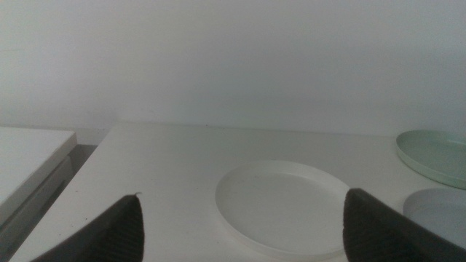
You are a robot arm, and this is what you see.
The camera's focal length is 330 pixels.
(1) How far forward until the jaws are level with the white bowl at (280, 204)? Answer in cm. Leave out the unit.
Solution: 27.5
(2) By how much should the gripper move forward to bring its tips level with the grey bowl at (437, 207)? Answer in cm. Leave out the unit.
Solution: 28.7
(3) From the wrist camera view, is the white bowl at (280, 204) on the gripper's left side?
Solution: nope
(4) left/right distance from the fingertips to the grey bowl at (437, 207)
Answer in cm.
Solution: right: 27.7
